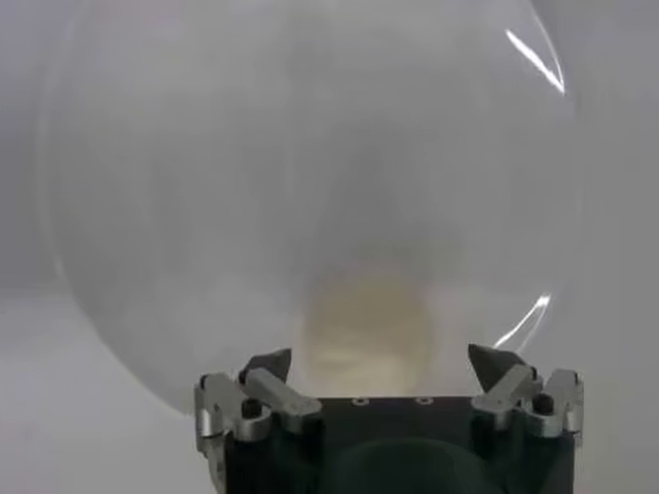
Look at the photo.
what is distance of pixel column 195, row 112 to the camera Looks like 24.5 cm.
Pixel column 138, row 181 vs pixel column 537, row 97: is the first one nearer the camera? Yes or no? Yes
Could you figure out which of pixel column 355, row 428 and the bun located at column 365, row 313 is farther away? I'd go with the bun located at column 365, row 313.
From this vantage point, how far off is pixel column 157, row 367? That's 25.1 cm.
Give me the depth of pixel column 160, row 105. Pixel column 160, row 105 sits about 23.9 cm away.
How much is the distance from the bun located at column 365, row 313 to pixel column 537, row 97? They're about 17.8 cm apart.
